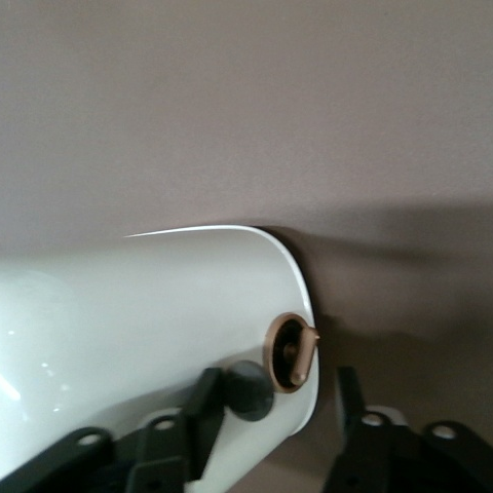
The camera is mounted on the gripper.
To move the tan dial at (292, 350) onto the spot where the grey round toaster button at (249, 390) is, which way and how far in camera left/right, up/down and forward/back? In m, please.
Left 0.015 m; down 0.004 m; back 0.044 m
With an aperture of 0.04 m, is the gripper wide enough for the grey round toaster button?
Yes
